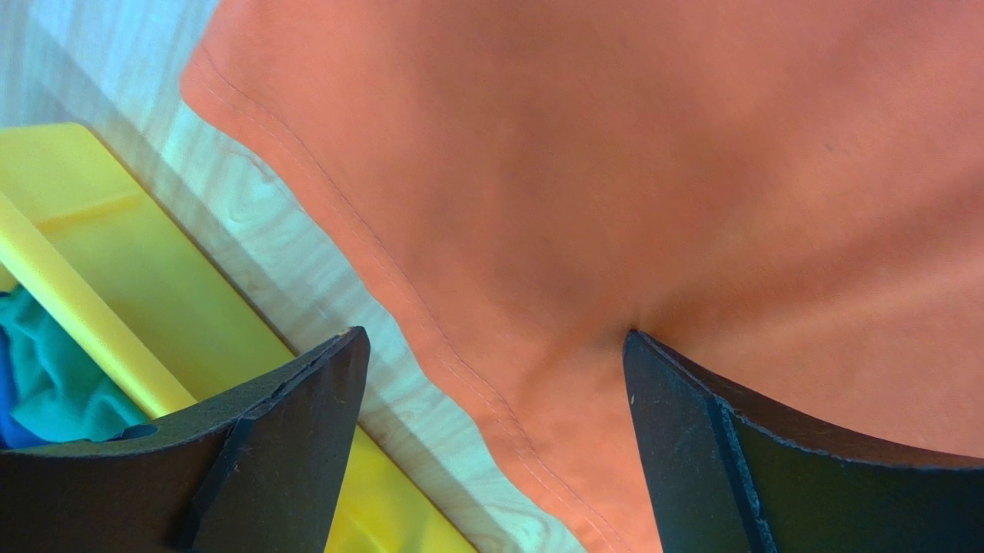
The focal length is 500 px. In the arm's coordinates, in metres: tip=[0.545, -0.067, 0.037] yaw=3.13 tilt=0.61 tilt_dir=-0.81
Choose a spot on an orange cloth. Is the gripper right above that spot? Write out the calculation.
Orange cloth: pixel (582, 170)
Where the gripper would land: (521, 317)
Gap right in the picture ≈ 0.016 m
Gap up in the picture ≈ 0.050 m
Picture right, in the arm's axes = (cos(yaw), sin(yaw)) = (cos(3.13), sin(3.13)) = (-1.000, 0.012)
Picture up, in the arm's axes = (-sin(yaw), cos(yaw)) = (-0.012, -1.000)
Move = gap right * picture right + gap up * picture up = 0.016 * (-1.000, 0.012) + 0.050 * (-0.012, -1.000) = (-0.017, -0.050) m
Target = tip + move = (0.545, -0.067) + (-0.017, -0.050) = (0.528, -0.117) m
Length of the move = sqrt((-0.017)^2 + (-0.050)^2) = 0.053 m
Lined up (within 0.02 m)? 0.053 >= 0.02, so no
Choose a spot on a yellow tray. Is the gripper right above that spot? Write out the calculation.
Yellow tray: pixel (101, 256)
Where the gripper would land: (521, 317)
Gap right in the picture ≈ -0.158 m
Gap up in the picture ≈ 0.007 m
Picture right, in the arm's axes = (cos(yaw), sin(yaw)) = (cos(3.13), sin(3.13)) = (-1.000, 0.012)
Picture up, in the arm's axes = (-sin(yaw), cos(yaw)) = (-0.012, -1.000)
Move = gap right * picture right + gap up * picture up = -0.158 * (-1.000, 0.012) + 0.007 * (-0.012, -1.000) = (0.158, -0.009) m
Target = tip + move = (0.545, -0.067) + (0.158, -0.009) = (0.703, -0.076) m
Length of the move = sqrt(0.158^2 + (-0.009)^2) = 0.158 m
Lined up (within 0.02 m)? 0.158 >= 0.02, so no
